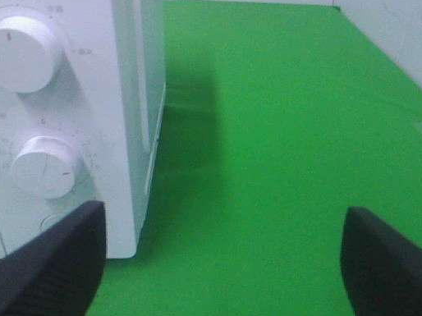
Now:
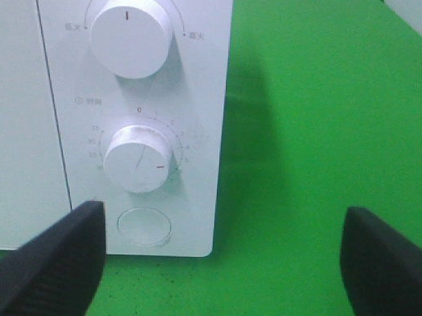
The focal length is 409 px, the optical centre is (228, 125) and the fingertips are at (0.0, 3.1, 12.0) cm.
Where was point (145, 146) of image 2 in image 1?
[47, 154]
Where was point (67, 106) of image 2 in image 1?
out of view
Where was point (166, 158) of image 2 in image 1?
[71, 165]
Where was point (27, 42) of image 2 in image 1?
out of view
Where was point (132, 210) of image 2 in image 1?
[53, 215]
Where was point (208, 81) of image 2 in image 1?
[105, 92]
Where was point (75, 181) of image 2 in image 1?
out of view
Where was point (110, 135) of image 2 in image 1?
[19, 146]
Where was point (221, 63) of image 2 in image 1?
[114, 75]
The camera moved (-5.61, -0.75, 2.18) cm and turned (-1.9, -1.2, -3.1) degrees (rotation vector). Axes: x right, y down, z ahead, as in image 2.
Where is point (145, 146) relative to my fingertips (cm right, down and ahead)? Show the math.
In image 1: (47, 154)
Lens distortion: small
With the camera's turn undone = (47, 154) rotated by (1.9, 1.2, 3.1) degrees = (56, 131)
Disparity in x = 56 - 145 = -89 px
Pixels from centre = 56 - 228 = -172 px
Depth = (focal length × move right - pixels from centre × move ahead) / disparity = (409 × (-5.61) - (-172) × 2.18) / (-89) = (-2294.49 - (-374.96)) / (-89) = -1919.53 / (-89) = 21.6 cm
Right of the camera = (x - centre x) × depth / focal length = (145 - 228) × 21.6 / 409 = -4.4 cm
Down from the camera = (y - centre y) × depth / focal length = (146 - 125) × 21.6 / 409 = 1.1 cm
Offset = (right, down, depth) - fingertips = (-4.4, 1.1, 21.6) - (0.0, 3.1, 12.0) = (-4.4, -2.0, 9.6) cm
Between the fingers? no
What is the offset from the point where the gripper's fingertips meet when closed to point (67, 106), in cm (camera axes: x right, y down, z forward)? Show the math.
In image 1: out of view, so can't triangulate
Depth ≈ 23.0 cm
Right of the camera ≈ -8.9 cm
Down from the camera ≈ -1.0 cm
Offset = (right, down, depth) - fingertips = (-8.9, -1.0, 23.0) - (0.0, 3.1, 12.0) = (-8.9, -4.1, 11.0) cm
Between the fingers? no
